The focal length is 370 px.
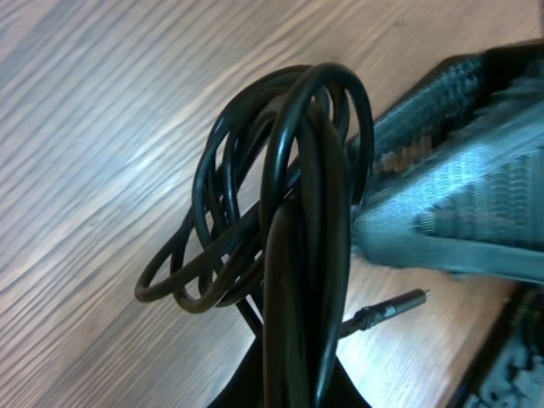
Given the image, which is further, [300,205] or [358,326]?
[358,326]

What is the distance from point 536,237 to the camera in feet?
0.309

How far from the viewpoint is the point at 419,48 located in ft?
1.190

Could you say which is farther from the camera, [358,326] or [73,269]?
[358,326]

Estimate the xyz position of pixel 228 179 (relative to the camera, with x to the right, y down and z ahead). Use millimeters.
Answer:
(-15, -9, 134)

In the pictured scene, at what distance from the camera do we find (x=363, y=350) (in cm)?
32.9

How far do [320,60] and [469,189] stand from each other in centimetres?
27.1

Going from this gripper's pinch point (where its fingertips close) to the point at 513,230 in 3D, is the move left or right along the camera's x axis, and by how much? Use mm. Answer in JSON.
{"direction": "right", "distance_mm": 60}

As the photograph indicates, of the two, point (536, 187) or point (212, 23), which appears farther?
point (212, 23)

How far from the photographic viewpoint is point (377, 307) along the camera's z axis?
33.4cm

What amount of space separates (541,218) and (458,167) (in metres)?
0.030

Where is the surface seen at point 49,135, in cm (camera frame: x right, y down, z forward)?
(-15.7, -4.8, 26.9)

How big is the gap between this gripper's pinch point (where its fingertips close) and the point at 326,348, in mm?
22

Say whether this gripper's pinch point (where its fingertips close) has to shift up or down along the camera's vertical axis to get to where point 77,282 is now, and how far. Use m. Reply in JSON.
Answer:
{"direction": "down", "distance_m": 0.022}

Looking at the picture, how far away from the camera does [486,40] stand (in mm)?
389

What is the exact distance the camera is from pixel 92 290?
10.70 inches

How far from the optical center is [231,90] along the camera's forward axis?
12.11 inches

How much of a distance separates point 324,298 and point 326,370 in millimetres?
16

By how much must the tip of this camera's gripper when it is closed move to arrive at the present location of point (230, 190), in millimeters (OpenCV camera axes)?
(-20, -38, 39)

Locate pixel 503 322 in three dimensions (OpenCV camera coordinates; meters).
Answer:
(0.242, 0.123, 0.365)

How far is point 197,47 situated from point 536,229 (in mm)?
280

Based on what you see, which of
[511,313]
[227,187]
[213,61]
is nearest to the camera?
[227,187]

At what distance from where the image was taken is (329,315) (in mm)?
76

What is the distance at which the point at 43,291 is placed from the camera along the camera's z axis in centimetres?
26.4

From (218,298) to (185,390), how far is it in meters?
0.203

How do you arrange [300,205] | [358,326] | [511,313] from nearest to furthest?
1. [300,205]
2. [358,326]
3. [511,313]

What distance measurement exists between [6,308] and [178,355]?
119 millimetres
